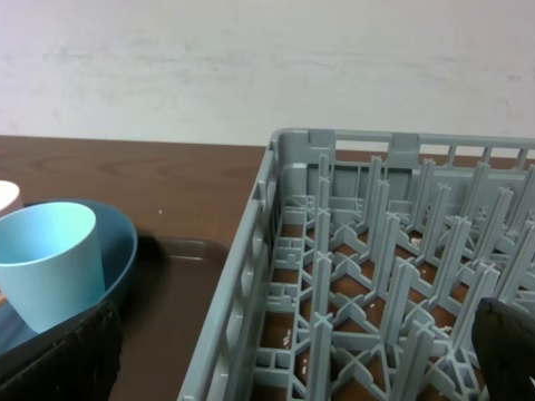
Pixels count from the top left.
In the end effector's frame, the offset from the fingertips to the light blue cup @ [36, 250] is 20 cm to the left, 8 cm down and 17 cm forward.
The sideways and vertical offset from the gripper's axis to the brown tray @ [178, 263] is 11 cm to the left and 14 cm down.
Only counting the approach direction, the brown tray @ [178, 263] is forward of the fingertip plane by 23 cm.
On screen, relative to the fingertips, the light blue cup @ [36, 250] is higher.
